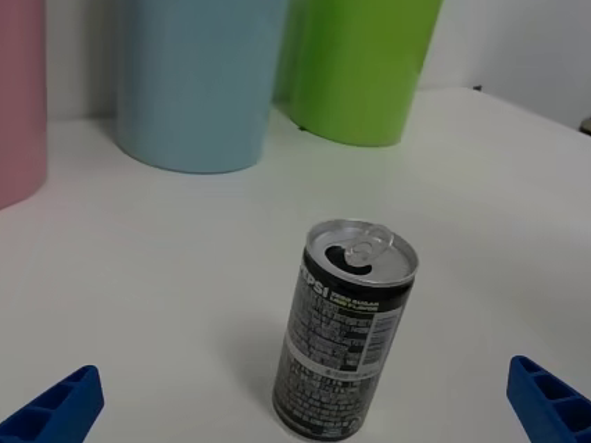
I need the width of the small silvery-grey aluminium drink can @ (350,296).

About 4.9 cm.

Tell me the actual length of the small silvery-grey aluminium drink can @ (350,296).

About 11.2 cm.

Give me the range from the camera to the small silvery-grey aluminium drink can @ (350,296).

About 23.3 cm.

